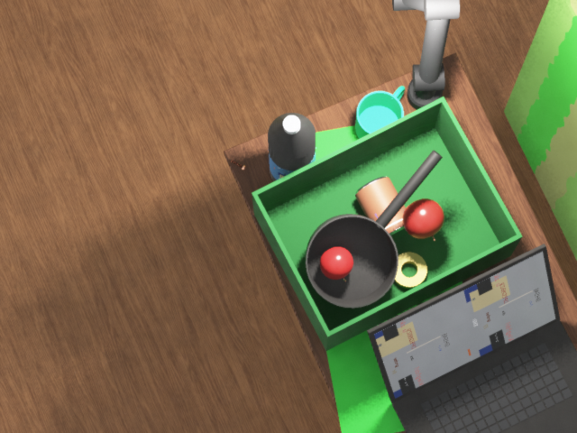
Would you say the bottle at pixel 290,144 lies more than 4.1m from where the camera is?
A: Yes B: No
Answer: B
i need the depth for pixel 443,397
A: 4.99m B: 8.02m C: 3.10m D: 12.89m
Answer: C
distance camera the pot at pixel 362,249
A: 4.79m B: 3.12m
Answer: B
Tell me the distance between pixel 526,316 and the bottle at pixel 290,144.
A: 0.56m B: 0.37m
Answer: A
